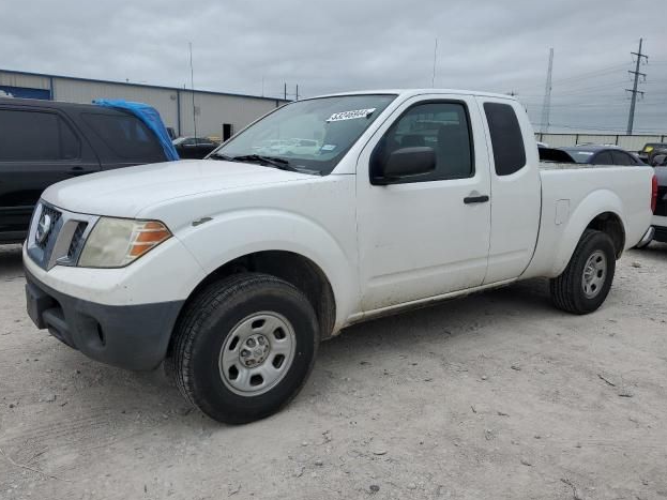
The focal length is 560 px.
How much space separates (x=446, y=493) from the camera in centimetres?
239

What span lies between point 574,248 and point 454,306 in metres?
1.11

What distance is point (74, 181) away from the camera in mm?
3280

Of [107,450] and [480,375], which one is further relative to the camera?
[480,375]

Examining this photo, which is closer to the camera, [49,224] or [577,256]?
[49,224]

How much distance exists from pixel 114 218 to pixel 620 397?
298 cm

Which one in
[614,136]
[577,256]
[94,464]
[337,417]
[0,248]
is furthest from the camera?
[614,136]

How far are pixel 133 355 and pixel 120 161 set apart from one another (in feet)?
13.6

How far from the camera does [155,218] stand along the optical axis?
98.0 inches

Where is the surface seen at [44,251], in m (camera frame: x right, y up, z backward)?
(-1.51, -0.01, -2.91)

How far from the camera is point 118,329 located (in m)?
2.47

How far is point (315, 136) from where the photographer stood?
3.53 m

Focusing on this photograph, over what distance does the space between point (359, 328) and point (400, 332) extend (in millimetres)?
330

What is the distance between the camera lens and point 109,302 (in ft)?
8.01

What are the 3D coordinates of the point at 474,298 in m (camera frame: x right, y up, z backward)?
(1.34, -0.46, -5.29)

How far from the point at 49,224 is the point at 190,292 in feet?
3.21

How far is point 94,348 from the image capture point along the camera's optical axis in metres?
2.57

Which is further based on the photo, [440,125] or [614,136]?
[614,136]

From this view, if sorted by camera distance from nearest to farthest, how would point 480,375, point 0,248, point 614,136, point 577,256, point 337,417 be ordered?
point 337,417, point 480,375, point 577,256, point 0,248, point 614,136

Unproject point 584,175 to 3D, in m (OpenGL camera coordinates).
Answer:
(2.06, 0.61, -4.59)

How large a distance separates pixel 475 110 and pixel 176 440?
2.83m

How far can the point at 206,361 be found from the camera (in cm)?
262

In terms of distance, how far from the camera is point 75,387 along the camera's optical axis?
326 centimetres
